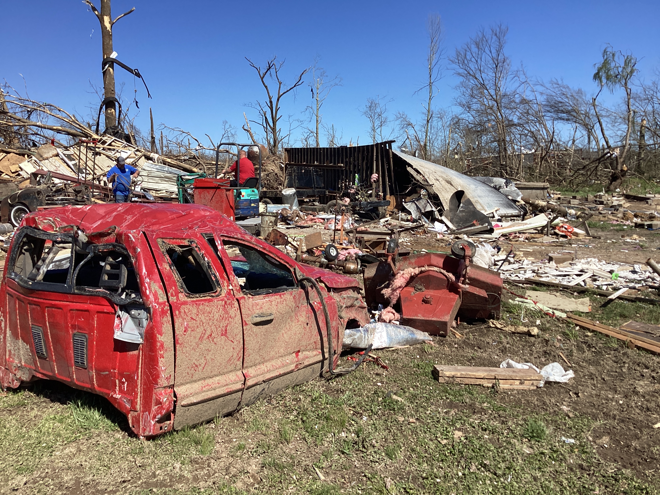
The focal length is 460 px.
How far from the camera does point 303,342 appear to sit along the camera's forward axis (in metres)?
4.24

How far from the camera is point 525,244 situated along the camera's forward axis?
13969 millimetres

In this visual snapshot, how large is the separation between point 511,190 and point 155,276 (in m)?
20.0

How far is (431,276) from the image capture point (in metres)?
6.01

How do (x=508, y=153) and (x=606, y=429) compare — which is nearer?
(x=606, y=429)

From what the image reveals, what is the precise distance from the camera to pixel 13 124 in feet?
62.0

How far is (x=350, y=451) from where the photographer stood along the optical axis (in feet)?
11.3

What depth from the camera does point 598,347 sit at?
5816 millimetres

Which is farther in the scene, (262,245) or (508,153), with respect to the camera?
(508,153)

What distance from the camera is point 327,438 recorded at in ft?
11.8

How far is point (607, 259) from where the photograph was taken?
446 inches

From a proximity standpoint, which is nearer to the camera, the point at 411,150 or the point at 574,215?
the point at 574,215

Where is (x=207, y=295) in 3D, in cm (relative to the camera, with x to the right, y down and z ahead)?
(-93, 36, 348)

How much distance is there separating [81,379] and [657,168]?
3830 centimetres

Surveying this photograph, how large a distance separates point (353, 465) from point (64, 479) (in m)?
1.89

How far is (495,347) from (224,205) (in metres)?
7.98

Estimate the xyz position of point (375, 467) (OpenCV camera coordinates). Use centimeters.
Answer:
(32, 156, 327)

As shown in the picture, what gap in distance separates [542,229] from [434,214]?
371cm

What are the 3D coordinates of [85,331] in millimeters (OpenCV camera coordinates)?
(-1696, 581, 3193)

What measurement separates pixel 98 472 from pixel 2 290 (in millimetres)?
1722

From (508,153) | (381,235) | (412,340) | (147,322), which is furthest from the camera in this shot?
(508,153)

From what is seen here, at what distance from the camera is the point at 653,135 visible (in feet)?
109

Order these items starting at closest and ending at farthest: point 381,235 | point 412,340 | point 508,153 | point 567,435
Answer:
1. point 567,435
2. point 412,340
3. point 381,235
4. point 508,153
